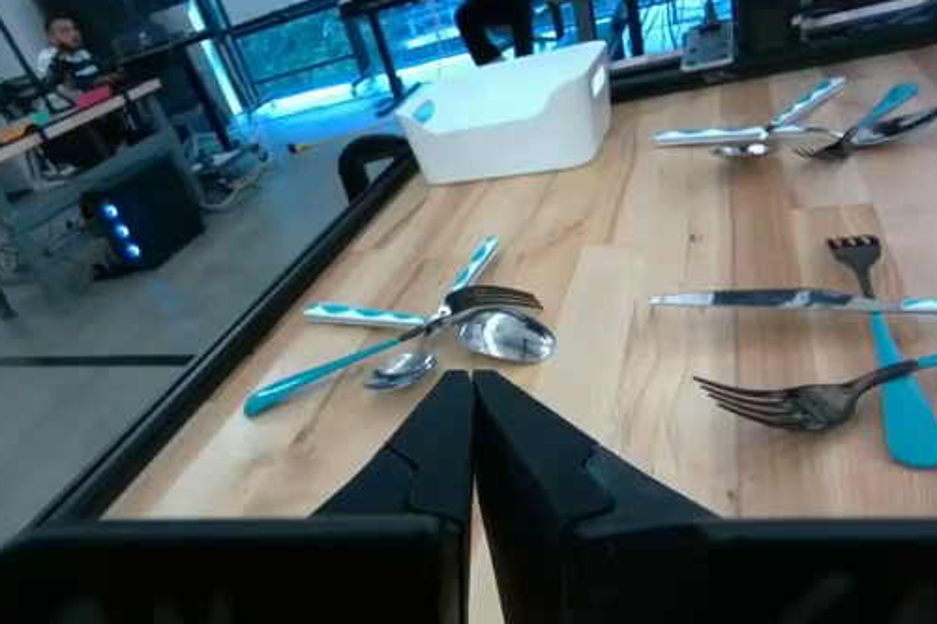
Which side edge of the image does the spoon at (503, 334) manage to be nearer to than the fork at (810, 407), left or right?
Left.

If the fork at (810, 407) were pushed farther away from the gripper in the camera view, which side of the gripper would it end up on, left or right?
Right.

